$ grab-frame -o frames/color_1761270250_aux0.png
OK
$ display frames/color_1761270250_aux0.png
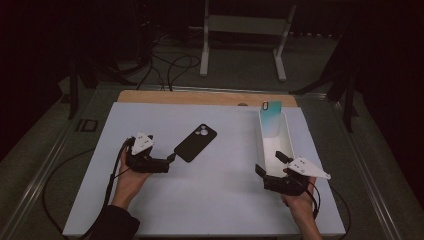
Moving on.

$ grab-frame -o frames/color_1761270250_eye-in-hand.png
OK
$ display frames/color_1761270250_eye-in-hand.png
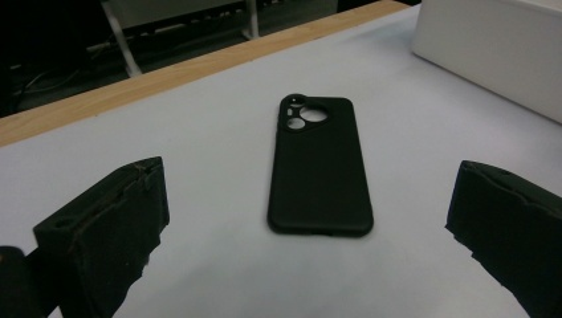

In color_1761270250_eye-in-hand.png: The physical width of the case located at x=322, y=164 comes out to 7.6 centimeters.
